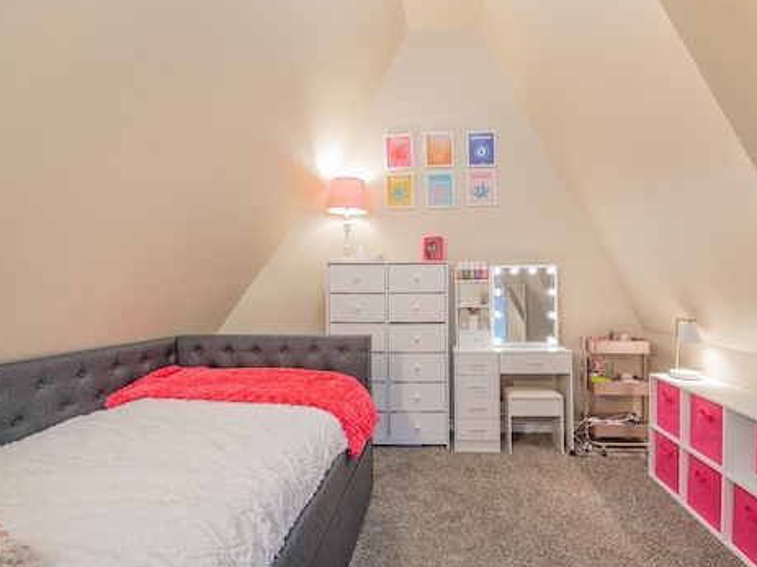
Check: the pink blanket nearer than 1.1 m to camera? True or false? false
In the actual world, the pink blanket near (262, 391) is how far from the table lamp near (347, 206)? Measured in 3D, the distance from the pink blanket near (262, 391) to the table lamp near (347, 206) is 1.26 m.
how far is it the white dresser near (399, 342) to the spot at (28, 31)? In the real scene, the white dresser near (399, 342) and the spot at (28, 31) are separated by 1.89 m, point to point.
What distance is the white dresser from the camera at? The distance between the camera and the white dresser comes out to 2.56 m.
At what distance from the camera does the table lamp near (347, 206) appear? The table lamp near (347, 206) sits 2.68 m from the camera.
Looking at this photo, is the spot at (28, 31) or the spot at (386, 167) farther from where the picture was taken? In this photo, of the spot at (28, 31) and the spot at (386, 167), the more distant one is the spot at (386, 167).
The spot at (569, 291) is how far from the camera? The camera sees the spot at (569, 291) at a depth of 2.83 m.
